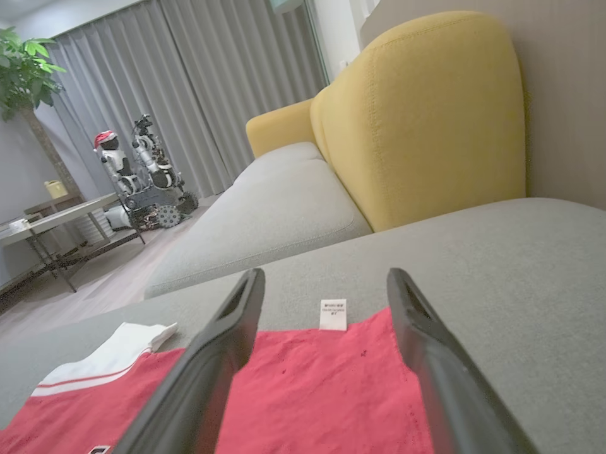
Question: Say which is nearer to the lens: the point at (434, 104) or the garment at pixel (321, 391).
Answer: the garment at pixel (321, 391)

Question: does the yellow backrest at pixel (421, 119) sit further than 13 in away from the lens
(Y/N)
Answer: Y

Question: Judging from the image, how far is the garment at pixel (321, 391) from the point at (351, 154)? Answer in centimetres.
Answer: 64.1 cm

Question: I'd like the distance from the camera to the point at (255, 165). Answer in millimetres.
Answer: 2165 mm

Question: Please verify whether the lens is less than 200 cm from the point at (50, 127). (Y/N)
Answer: N

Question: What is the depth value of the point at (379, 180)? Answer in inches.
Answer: 24.7 in

